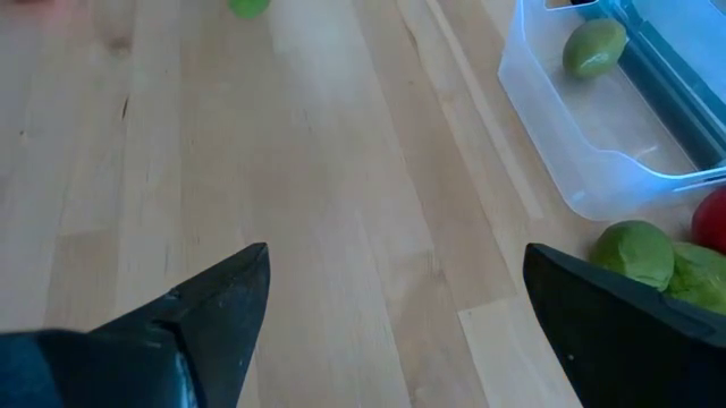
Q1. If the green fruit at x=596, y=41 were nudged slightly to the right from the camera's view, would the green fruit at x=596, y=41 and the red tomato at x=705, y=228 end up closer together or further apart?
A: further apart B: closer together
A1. B

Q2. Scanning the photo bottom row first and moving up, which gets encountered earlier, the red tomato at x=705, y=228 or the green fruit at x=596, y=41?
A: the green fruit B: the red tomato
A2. B

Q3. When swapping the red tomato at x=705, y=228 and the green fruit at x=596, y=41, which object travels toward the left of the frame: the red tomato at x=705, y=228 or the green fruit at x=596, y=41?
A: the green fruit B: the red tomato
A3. B

